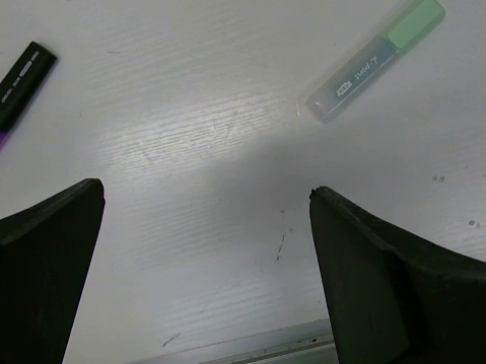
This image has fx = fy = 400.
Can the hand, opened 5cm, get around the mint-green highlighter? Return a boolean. true
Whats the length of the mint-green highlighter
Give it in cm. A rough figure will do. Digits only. 12
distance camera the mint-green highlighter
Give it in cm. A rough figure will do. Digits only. 28
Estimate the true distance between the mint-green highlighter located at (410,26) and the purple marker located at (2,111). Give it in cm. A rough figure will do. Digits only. 31
